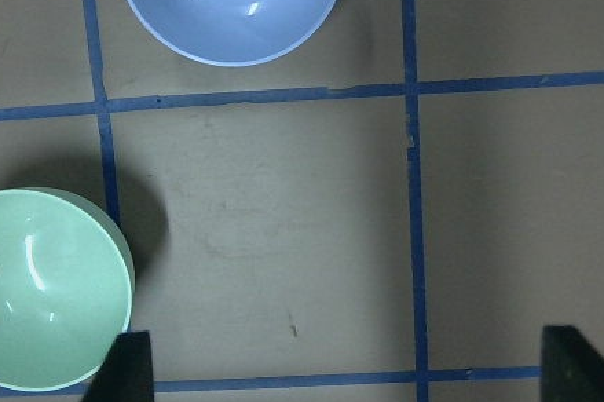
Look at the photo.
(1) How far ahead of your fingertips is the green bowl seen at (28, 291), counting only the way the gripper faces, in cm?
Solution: ~33.5cm
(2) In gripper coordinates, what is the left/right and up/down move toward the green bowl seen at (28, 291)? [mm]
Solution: Left 226mm / down 123mm
